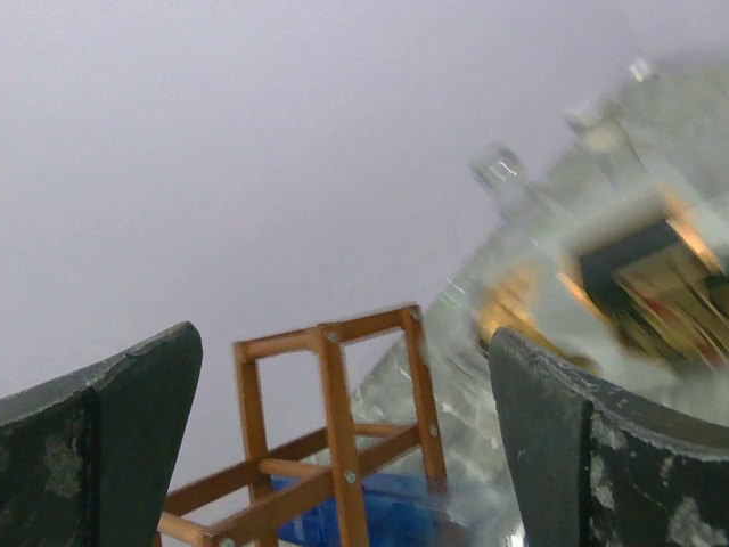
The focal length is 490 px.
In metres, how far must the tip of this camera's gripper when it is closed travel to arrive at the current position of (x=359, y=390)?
0.560

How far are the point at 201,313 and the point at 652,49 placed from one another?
801 mm

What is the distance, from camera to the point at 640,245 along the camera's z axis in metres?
0.173

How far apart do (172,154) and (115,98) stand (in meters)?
0.080

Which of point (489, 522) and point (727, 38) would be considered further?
point (727, 38)

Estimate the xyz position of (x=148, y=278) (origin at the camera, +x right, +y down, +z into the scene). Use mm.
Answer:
(-254, 6, 577)

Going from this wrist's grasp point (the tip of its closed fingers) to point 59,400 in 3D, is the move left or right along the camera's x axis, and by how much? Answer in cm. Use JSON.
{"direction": "left", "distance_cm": 4.6}

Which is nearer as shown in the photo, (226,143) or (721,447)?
(721,447)

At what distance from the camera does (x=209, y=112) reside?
22.42 inches

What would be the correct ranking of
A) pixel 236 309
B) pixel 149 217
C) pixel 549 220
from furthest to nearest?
pixel 549 220 → pixel 236 309 → pixel 149 217

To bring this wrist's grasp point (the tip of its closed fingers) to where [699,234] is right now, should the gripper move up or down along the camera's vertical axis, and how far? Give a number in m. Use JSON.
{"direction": "up", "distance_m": 0.031}

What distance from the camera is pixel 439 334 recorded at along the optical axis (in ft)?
2.158

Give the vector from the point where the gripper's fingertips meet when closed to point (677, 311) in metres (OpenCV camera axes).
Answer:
(0.118, -0.005, 0.025)

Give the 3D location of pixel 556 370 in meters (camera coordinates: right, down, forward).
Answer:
(0.042, 0.021, 0.106)

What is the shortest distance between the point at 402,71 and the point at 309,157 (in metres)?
0.173

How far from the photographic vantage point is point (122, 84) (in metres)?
0.531

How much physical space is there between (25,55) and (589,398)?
0.610 meters

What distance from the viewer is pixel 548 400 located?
0.343ft

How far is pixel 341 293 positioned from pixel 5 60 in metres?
0.449

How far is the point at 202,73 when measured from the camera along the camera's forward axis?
560mm

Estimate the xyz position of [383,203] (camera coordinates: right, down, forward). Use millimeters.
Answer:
(26, -96, 675)

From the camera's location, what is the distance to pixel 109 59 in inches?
20.58

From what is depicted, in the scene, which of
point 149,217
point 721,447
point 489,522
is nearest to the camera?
point 721,447

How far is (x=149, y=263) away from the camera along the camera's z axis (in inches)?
22.63

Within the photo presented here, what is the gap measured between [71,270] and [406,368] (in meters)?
0.419

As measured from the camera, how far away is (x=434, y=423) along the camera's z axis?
437mm
